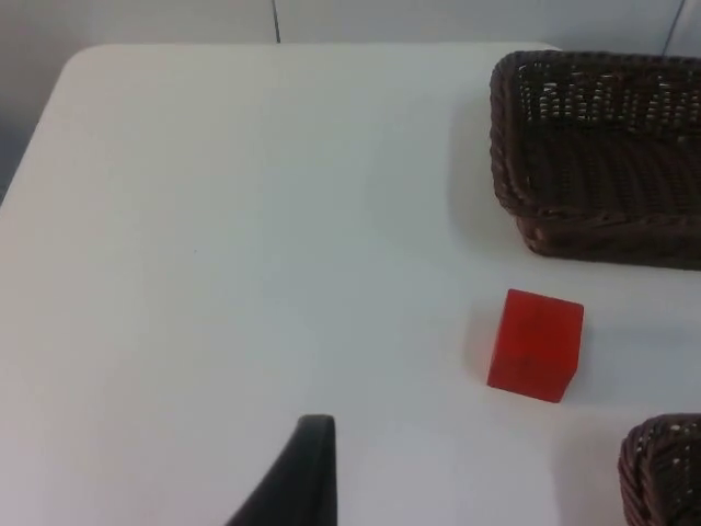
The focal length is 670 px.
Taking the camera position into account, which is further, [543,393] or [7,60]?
[7,60]

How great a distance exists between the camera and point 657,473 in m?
0.370

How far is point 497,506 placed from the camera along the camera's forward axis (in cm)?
40.4

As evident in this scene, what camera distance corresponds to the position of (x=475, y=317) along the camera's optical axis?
48.6 centimetres

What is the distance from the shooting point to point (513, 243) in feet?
1.729

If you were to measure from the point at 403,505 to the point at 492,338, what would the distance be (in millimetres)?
135

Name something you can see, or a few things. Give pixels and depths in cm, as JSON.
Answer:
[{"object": "red cube", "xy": [535, 346], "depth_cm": 41.7}]

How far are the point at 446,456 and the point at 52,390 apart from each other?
265mm

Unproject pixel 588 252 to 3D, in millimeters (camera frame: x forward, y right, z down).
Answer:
(496, 172, -17)

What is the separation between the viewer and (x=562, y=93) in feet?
1.868

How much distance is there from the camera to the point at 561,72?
0.560 m

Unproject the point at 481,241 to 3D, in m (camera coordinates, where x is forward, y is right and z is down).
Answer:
(0.528, 0.099, -0.027)

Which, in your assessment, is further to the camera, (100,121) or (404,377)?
(100,121)

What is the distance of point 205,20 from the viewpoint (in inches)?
26.45

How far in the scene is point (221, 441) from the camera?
43.2cm

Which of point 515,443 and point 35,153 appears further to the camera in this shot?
point 35,153

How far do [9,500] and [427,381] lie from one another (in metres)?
0.271

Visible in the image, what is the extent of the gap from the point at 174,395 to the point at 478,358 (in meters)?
0.208
